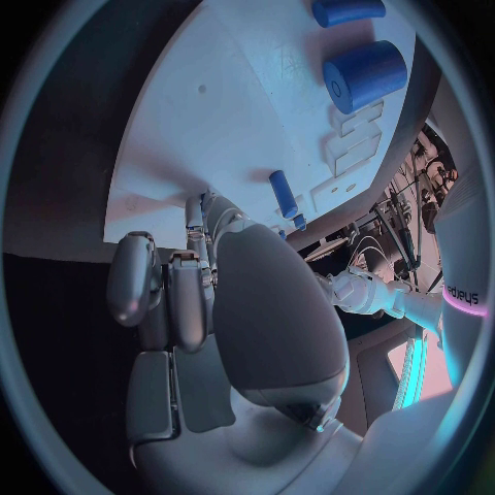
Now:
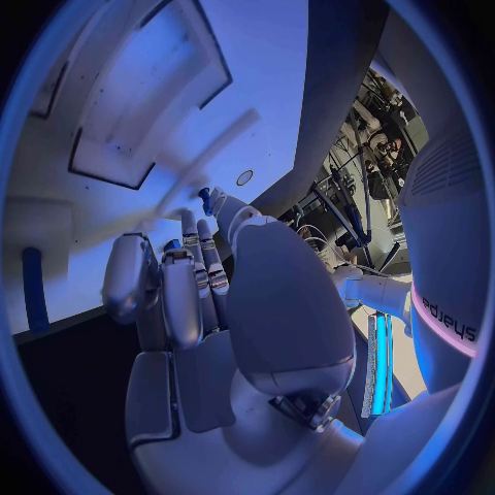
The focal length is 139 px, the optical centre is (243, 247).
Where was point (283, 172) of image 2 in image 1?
[363, 190]
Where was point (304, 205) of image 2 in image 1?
[361, 225]
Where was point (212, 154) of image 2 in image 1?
[348, 174]
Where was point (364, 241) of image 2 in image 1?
[413, 266]
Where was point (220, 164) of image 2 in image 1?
[347, 179]
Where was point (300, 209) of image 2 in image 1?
[356, 228]
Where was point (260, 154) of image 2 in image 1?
[360, 178]
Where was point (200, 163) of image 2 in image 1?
[342, 176]
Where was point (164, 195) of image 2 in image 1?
[320, 186]
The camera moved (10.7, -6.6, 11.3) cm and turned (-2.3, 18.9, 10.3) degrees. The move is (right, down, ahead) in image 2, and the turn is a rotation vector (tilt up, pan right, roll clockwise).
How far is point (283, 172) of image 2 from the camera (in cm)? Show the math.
Match in image 1: (363, 190)
Lens distortion: too large to triangulate
Depth by eye ≈ 22.5 cm
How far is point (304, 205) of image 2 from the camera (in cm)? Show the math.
Match in image 1: (361, 225)
Lens distortion: too large to triangulate
Depth by eye ≈ 130.7 cm
